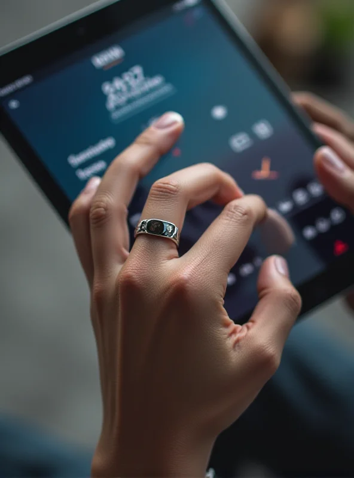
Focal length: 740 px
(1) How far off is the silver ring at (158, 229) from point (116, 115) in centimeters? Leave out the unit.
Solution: 10.1
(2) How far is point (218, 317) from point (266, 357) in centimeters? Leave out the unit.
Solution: 3.1
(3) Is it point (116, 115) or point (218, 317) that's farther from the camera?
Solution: point (116, 115)
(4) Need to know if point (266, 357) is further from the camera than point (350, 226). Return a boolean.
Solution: False
